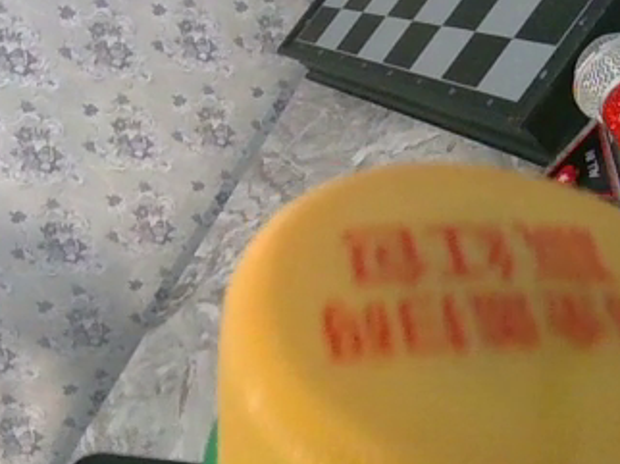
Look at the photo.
* **direct distance the flat black-and-white checkerboard located at (x=515, y=16)–the point at (x=490, y=54) (millimeters):** 31
* **depth gap the point at (x=18, y=401) vs the flat black-and-white checkerboard located at (x=515, y=16) (millimeters):** 221
* **the point at (x=490, y=54)-the point at (x=160, y=374) closer to camera:** point at (x=490, y=54)
* **the point at (x=253, y=210) range from camera (millimeters):** 678
* **the point at (x=10, y=172) depth from viewpoint (millimeters):** 666
